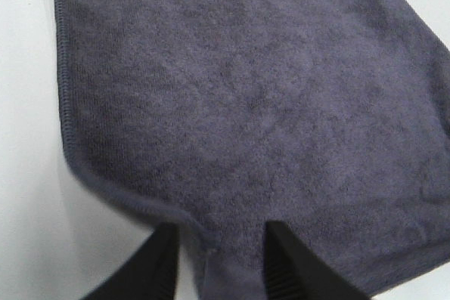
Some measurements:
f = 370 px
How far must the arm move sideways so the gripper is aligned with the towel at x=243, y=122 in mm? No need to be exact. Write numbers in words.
Right eighteen millimetres.
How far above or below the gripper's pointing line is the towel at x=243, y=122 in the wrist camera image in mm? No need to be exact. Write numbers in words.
Up five millimetres.
